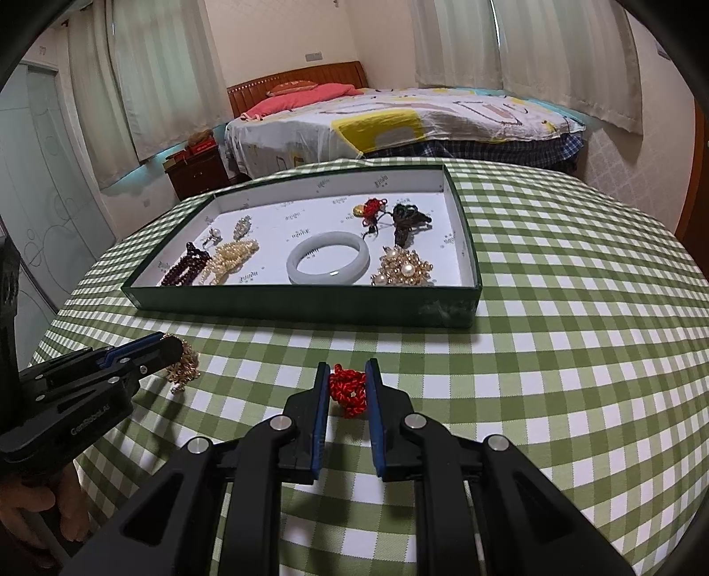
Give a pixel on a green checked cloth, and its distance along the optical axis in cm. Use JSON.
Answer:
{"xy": [554, 332], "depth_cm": 13.9}

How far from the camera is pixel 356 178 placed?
306 millimetres

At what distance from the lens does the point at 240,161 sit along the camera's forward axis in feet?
5.367

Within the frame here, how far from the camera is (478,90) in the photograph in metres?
1.186

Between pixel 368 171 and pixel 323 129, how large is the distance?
28.9 cm

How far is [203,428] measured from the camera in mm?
139

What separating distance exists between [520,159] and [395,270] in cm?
96.0

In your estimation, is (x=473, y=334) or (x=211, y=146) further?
(x=211, y=146)

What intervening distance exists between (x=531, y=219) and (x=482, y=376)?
0.205 metres

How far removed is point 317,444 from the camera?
0.069m

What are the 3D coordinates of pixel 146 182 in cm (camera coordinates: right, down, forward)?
(-179.2, -108.9, 176.9)

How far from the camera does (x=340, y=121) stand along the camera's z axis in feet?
1.551

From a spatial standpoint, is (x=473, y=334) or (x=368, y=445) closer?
(x=368, y=445)

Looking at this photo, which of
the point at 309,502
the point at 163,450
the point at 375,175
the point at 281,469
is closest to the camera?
the point at 281,469

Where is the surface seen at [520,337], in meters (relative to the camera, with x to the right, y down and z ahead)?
(0.110, 0.021, 0.144)

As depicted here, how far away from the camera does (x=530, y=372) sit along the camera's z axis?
0.127 metres

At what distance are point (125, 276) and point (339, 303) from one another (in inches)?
14.85

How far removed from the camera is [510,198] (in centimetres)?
26.5

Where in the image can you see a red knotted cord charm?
[348,390]
